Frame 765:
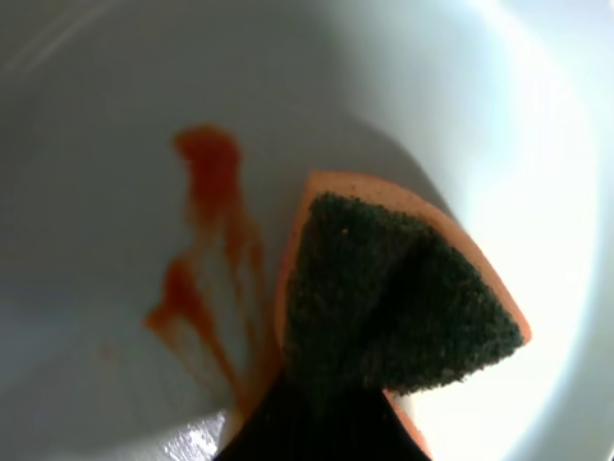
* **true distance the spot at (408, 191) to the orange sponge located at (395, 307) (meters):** 0.027
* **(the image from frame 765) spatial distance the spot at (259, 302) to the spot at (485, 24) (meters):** 0.081
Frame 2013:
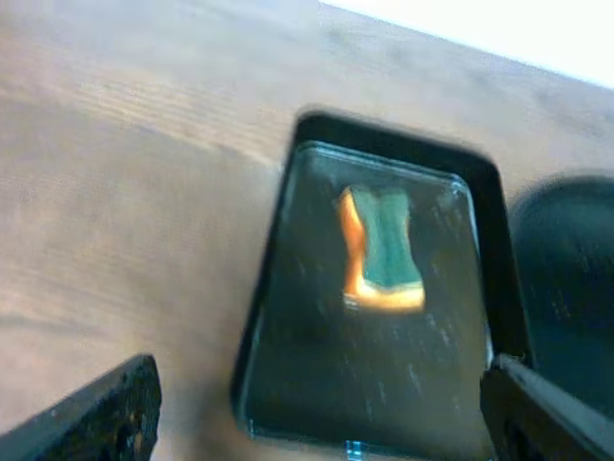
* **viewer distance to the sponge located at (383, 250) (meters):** 0.299
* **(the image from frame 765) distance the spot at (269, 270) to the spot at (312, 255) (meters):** 0.011
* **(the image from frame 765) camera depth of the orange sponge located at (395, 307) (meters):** 0.083
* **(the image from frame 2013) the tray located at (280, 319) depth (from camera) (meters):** 0.287
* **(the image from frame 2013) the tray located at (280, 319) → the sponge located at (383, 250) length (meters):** 0.088
